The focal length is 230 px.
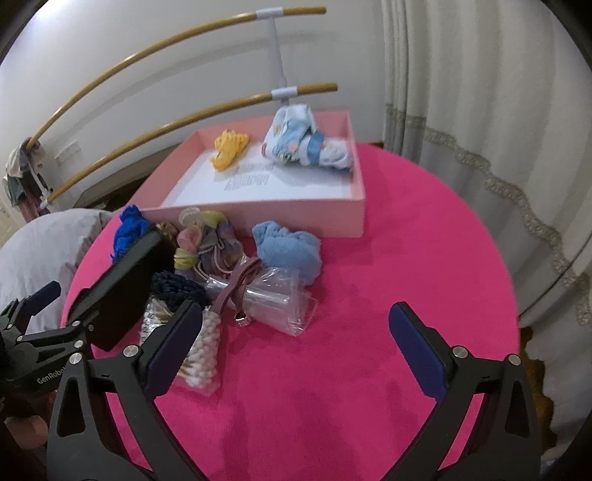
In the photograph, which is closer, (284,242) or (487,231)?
(284,242)

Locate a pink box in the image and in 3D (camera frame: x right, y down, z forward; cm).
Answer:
(296, 213), at (0.2, -2.2, 18.9)

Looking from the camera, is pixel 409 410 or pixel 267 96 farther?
pixel 267 96

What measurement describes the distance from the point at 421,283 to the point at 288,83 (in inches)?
55.97

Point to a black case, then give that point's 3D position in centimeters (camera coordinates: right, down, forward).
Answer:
(122,285), at (-14.2, 3.8, 14.9)

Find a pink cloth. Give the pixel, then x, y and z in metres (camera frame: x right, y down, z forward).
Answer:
(370, 370), at (0.051, 0.086, 0.127)

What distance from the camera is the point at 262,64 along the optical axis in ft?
3.436

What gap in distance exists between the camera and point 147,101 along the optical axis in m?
1.009

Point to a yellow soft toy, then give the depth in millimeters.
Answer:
[229, 146], 319 millimeters

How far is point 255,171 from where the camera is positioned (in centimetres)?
30.3

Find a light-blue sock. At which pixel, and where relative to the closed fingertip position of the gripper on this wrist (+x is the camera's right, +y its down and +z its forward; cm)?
[288,252], offset (-0.4, -2.8, 2.6)

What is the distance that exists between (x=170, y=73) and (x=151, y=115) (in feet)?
0.981

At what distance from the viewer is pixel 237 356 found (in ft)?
0.478

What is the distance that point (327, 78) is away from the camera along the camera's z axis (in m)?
1.186

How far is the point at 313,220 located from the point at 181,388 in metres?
0.174

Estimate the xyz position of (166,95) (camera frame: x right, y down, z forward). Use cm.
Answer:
(-76.7, -87.0, 102.8)

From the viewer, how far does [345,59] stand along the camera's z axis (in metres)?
1.091

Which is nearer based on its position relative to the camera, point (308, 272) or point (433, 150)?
point (308, 272)

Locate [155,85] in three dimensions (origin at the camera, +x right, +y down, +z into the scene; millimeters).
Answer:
(-826, -923, 953)

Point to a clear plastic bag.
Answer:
(273,300)

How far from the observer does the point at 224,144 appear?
1.046 feet

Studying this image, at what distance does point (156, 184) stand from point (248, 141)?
167 mm

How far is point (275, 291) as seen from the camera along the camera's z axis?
0.488 ft
